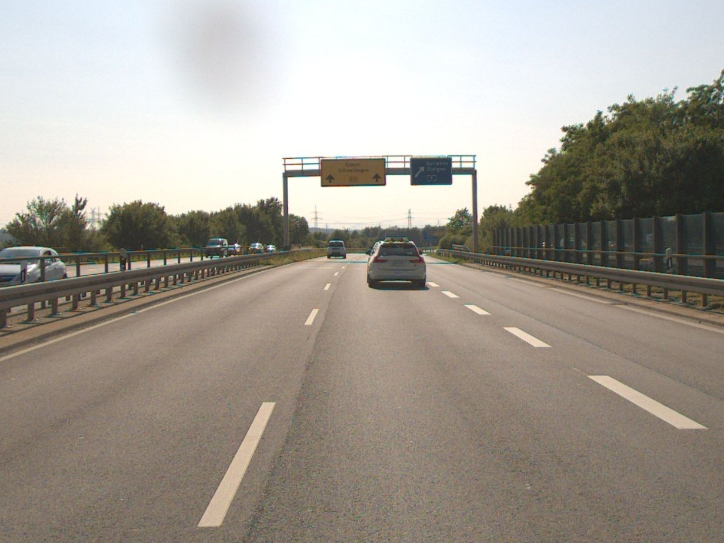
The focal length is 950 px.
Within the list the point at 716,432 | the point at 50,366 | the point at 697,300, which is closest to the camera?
the point at 716,432

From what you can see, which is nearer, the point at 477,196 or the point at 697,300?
the point at 697,300

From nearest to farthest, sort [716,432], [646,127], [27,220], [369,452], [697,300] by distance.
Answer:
[369,452], [716,432], [697,300], [646,127], [27,220]

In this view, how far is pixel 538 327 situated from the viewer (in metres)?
17.0

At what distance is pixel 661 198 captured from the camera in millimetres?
54741

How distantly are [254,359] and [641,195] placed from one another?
160 feet

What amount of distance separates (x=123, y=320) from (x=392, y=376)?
29.3ft

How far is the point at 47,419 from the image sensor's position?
8.33 m

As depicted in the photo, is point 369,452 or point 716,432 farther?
point 716,432

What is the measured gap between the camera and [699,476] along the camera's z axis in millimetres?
6243

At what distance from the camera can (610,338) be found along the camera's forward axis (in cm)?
1509

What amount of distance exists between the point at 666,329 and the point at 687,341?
81.0 inches

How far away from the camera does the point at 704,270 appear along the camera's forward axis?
23.4 m

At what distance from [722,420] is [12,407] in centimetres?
642

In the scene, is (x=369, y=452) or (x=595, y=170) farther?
(x=595, y=170)

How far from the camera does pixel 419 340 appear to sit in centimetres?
1472

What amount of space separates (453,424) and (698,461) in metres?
2.12

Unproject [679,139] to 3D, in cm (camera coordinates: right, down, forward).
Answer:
(1958, -772, 5769)

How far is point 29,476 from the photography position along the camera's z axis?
625 centimetres

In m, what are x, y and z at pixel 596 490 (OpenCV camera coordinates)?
(1.47, 1.30, 5.94)

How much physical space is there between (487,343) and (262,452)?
25.2ft

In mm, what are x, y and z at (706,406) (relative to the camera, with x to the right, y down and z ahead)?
(3195, 1199, 8771)

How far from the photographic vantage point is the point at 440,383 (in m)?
10.5
